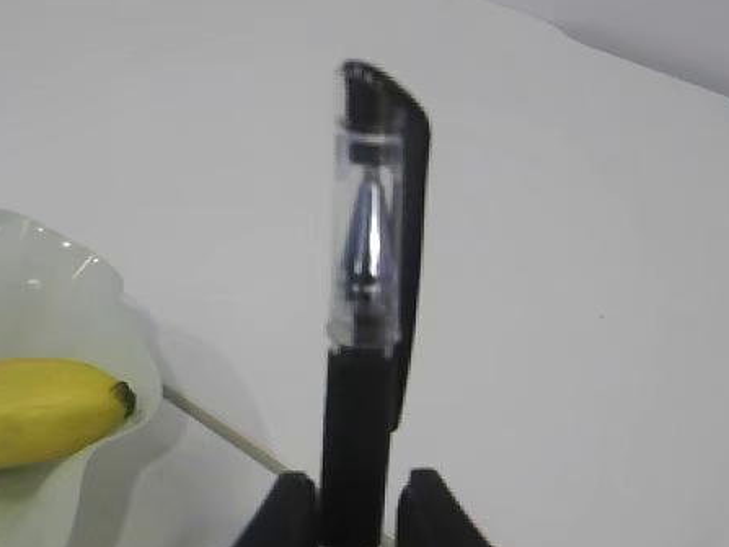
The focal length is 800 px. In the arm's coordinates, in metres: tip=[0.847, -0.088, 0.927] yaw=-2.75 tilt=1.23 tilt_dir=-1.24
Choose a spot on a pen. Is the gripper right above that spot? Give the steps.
Pen: at (367, 258)
Going straight down, the gripper lands at: (353, 493)
Gap right in the picture ≈ -0.004 m
Gap up in the picture ≈ 0.008 m
Picture right, in the arm's axes = (cos(yaw), sin(yaw)) = (cos(-2.75), sin(-2.75)) = (-0.924, -0.382)
Picture up, in the arm's axes = (-sin(yaw), cos(yaw)) = (0.382, -0.924)
Move = gap right × picture right + gap up × picture up = -0.004 × (-0.924, -0.382) + 0.008 × (0.382, -0.924) = (0.007, -0.006) m
New position = tip + move = (0.847, -0.088) + (0.007, -0.006) = (0.854, -0.094) m
Length of the move = √(0.007² + (-0.006)²) = 0.009 m
Lined up (within 0.02 m)? 0.009 < 0.02, so yes
